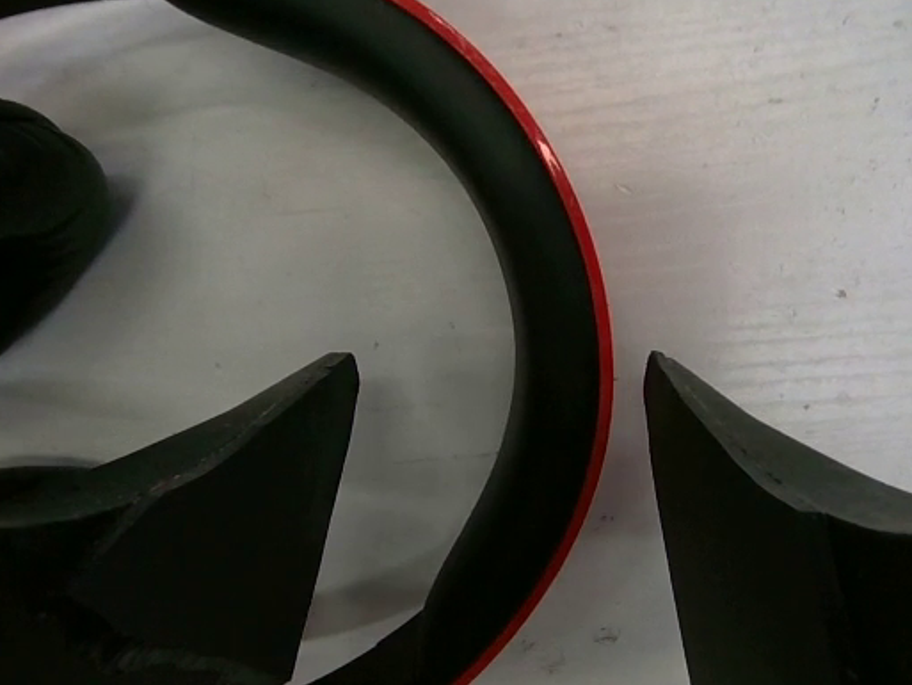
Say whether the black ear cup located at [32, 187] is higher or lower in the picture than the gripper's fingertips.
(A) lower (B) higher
B
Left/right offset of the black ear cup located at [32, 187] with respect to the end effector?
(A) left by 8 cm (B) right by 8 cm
A
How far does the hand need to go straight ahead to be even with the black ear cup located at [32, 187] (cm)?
1 cm.
